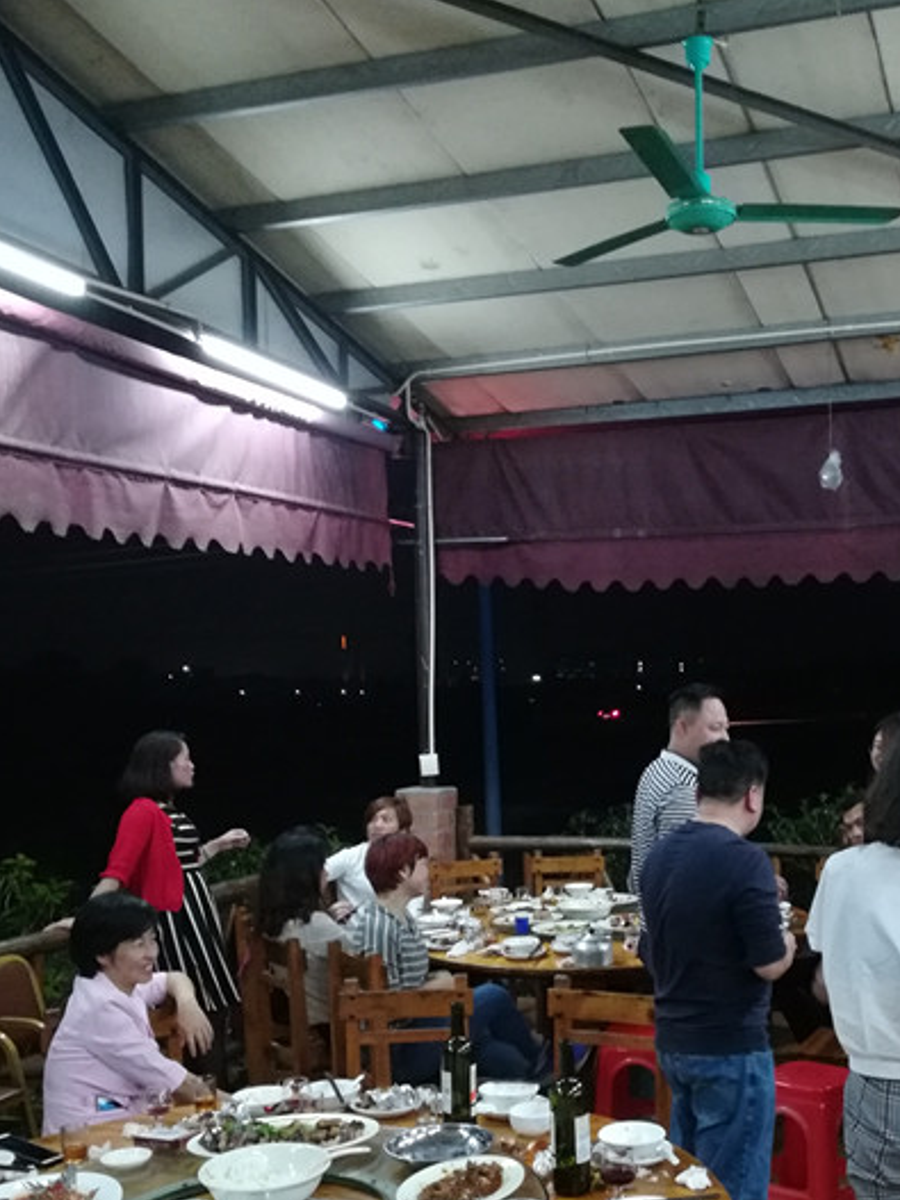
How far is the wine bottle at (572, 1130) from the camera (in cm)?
273.9
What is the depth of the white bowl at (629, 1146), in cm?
294.8
